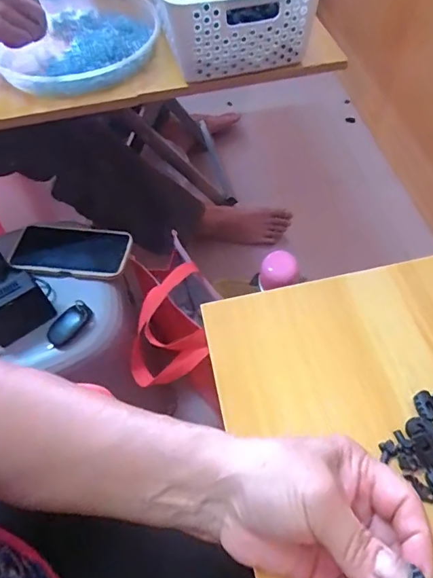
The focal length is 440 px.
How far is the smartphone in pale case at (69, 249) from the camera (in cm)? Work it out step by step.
Edges: (14, 247), (129, 256)
Actual size ~ 17.0 cm
Size in pixels = sqrt((129 - 14)**2 + (256 - 247)**2) = 115 px
Distance from the camera = focal length * actual size / size in pixels = 440 * 17.0 / 115 = 65.0 cm
